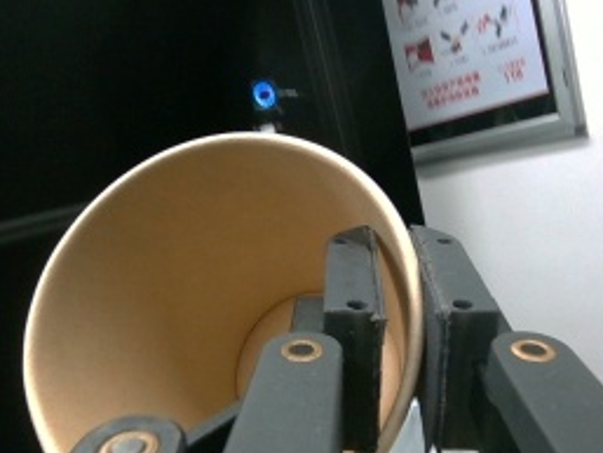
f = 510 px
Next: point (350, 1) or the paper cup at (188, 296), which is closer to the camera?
the paper cup at (188, 296)
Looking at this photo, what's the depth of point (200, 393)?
about 0.17 m
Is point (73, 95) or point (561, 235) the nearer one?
point (73, 95)
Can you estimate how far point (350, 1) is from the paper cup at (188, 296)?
about 1.44 m
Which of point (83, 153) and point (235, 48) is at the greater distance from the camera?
point (235, 48)
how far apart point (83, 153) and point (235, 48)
about 0.51 m
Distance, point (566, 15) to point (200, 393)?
about 1.39 m
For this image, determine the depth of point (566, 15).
about 1.22 m
